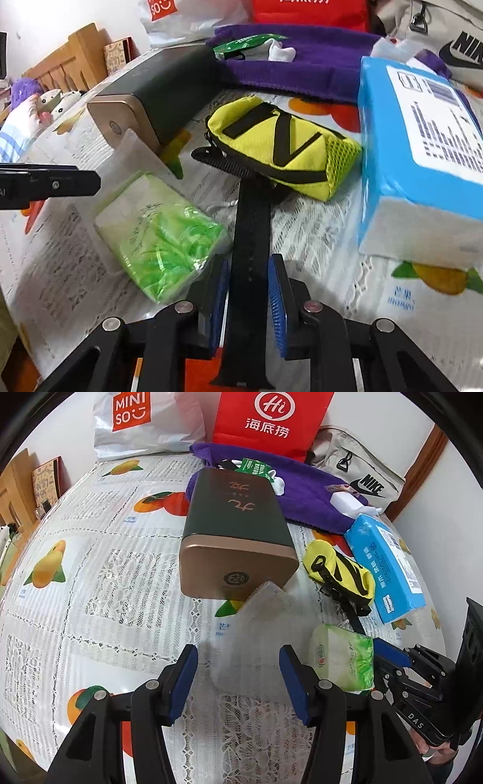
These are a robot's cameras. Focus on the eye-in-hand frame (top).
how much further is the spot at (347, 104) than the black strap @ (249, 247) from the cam 7.8 centimeters.
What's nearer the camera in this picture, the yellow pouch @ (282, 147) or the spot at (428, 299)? The spot at (428, 299).
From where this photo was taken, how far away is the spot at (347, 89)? 19.3 centimeters.
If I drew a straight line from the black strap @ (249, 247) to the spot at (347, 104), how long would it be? 17.6 centimeters.
